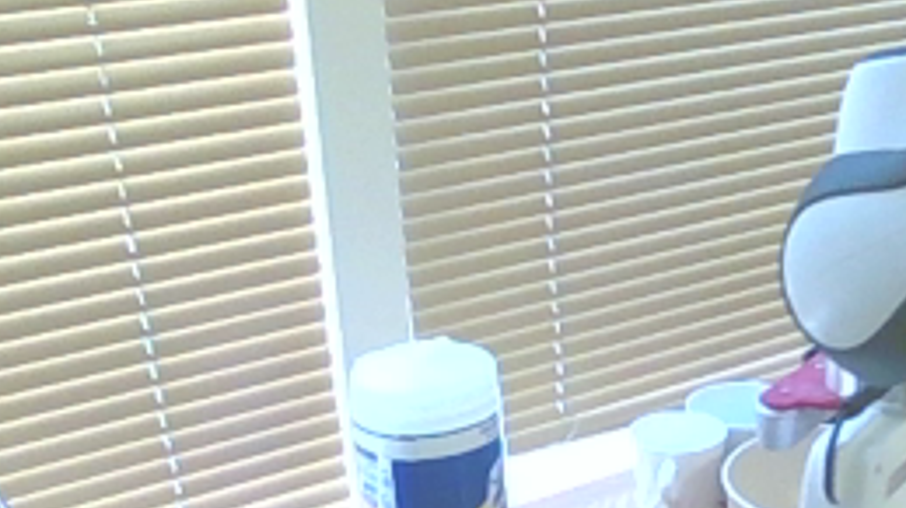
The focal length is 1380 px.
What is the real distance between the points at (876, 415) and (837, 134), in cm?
14.2
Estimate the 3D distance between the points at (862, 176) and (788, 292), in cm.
6.2
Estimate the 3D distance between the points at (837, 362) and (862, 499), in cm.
10.7
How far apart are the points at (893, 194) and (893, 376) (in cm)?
7.8
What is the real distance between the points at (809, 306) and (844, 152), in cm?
13.2
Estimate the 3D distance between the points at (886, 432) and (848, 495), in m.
0.041
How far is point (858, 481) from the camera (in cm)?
66.9
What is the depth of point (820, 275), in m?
0.575
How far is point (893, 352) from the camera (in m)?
0.565
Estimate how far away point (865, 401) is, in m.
0.686
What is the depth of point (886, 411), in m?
0.709
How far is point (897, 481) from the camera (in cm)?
71.2
